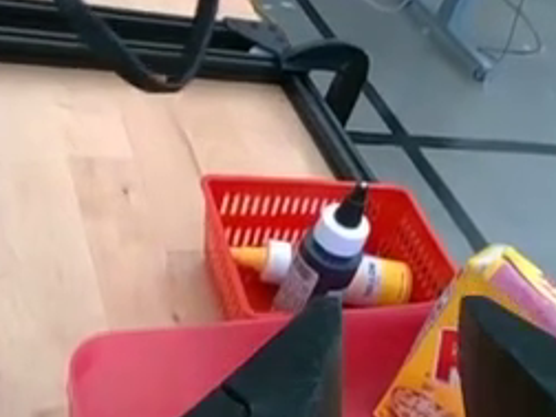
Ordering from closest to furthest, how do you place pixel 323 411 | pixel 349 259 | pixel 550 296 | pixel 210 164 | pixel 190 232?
pixel 323 411
pixel 550 296
pixel 349 259
pixel 190 232
pixel 210 164

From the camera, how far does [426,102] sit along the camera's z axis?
2559 mm

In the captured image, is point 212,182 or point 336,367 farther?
point 212,182

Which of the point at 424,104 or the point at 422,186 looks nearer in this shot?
the point at 422,186

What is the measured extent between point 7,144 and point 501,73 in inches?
110.20

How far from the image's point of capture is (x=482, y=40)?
10.347 ft

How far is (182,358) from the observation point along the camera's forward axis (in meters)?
0.345

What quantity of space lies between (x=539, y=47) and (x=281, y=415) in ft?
11.893

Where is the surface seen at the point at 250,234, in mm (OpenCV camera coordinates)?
(-17, 17, 467)

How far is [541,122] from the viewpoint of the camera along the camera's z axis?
274.7 cm

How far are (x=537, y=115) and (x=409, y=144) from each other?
2.595 ft

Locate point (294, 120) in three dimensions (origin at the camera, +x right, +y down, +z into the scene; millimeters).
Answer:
(16, -77, 627)

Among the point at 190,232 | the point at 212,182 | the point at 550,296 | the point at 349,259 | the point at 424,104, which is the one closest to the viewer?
the point at 550,296

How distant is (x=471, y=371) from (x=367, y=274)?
0.359 metres

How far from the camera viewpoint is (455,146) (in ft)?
7.812

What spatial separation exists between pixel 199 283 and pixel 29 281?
98mm

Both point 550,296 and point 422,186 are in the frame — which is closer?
point 550,296

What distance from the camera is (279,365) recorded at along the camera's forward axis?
3.16 inches

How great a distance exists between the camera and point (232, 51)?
0.646 metres

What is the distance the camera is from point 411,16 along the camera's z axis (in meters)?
3.147

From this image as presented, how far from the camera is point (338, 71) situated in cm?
67.8

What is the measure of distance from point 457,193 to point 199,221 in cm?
177.5

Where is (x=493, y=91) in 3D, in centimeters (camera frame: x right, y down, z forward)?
(86.8, -47.0, 282.4)
